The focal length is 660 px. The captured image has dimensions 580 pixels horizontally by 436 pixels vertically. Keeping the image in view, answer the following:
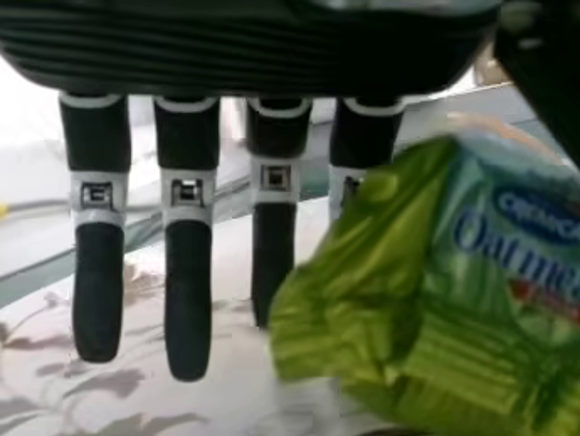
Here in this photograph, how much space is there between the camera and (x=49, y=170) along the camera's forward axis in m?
0.509

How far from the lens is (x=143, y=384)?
0.537 ft

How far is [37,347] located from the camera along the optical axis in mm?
202

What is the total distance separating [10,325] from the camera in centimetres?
21.5

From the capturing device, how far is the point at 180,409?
5.69 inches

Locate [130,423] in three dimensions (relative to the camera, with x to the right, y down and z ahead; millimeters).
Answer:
(-36, 47, 142)

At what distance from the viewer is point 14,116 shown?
1.771 feet

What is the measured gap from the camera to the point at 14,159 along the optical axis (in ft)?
1.647

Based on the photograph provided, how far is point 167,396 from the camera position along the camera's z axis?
0.154 meters

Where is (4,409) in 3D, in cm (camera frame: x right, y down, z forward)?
(-7.4, 5.0, 15.7)

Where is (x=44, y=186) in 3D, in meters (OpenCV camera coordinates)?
(-0.189, -0.025, 0.484)

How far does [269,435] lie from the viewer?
12.6 cm
